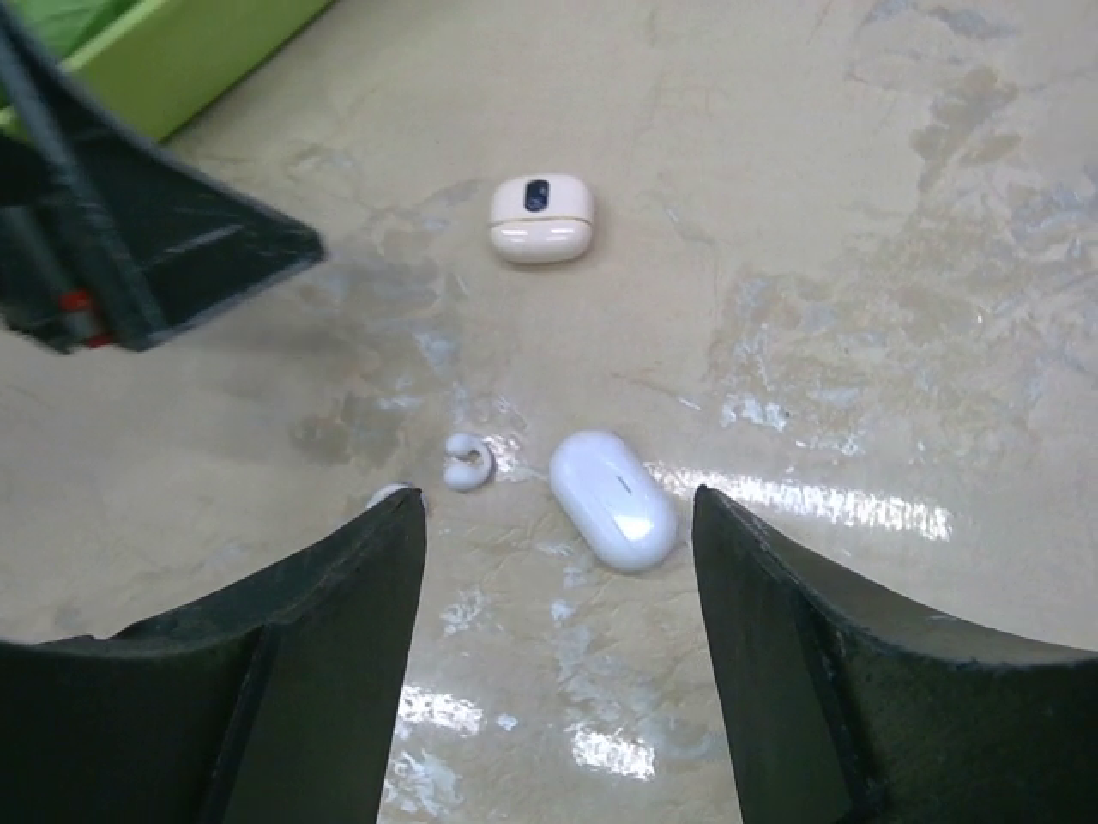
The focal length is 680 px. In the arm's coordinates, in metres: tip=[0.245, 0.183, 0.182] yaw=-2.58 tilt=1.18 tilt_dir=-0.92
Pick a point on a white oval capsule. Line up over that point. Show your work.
White oval capsule: pixel (604, 488)
Going straight down, the gripper lands at: (630, 564)
Gap right in the picture ≈ -0.010 m
Gap up in the picture ≈ 0.031 m
Picture right, in the arm's axes = (cos(yaw), sin(yaw)) = (cos(-2.58), sin(-2.58)) = (-0.846, -0.533)
Picture up, in the arm's axes = (-sin(yaw), cos(yaw)) = (0.533, -0.846)
Move = gap right × picture right + gap up × picture up = -0.010 × (-0.846, -0.533) + 0.031 × (0.533, -0.846) = (0.025, -0.021) m
Target = tip + move = (0.245, 0.183) + (0.025, -0.021) = (0.270, 0.162) m
Length of the move = √(0.025² + (-0.021)²) = 0.033 m
Lined up before the move (within 0.02 m)? 0.033 ≥ 0.02, so no
